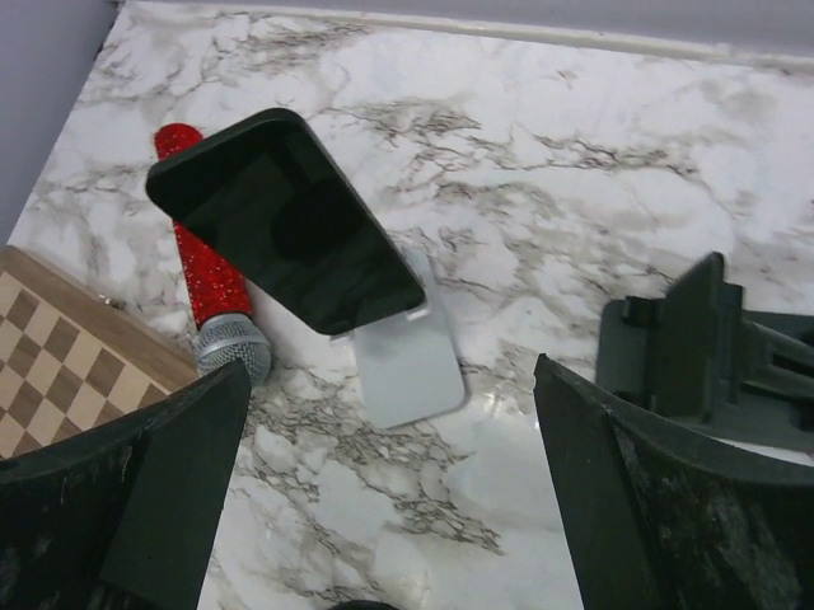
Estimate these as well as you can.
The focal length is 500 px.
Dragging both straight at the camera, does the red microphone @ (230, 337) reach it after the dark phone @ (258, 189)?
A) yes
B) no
A)
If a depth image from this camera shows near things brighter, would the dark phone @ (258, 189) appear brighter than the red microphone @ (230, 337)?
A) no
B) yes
B)
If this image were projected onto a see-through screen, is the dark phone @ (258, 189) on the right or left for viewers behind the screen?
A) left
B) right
B)
